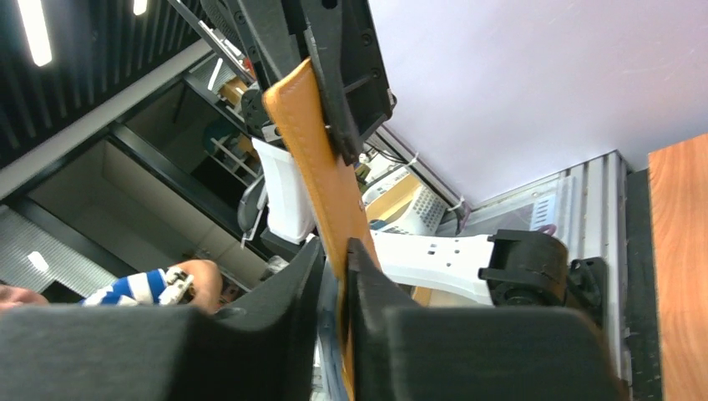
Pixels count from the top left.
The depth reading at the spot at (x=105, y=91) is 3.52 meters.
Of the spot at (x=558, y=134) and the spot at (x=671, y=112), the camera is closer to the spot at (x=671, y=112).
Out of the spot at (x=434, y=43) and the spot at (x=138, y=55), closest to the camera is the spot at (x=434, y=43).
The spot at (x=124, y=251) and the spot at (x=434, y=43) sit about 4.31 meters from each other.
